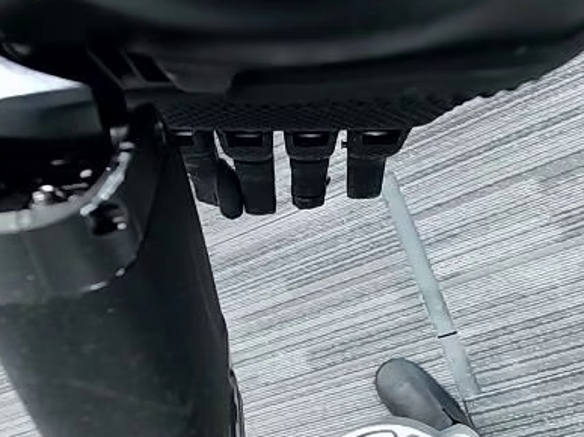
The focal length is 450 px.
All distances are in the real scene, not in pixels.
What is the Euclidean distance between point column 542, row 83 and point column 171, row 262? ~67.8 centimetres
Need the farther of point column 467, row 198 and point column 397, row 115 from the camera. Point column 467, row 198
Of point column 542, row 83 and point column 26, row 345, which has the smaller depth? Point column 26, row 345
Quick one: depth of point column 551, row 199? ~58.2 centimetres
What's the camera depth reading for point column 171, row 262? ~6.8 centimetres
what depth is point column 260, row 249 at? ~71.1 centimetres
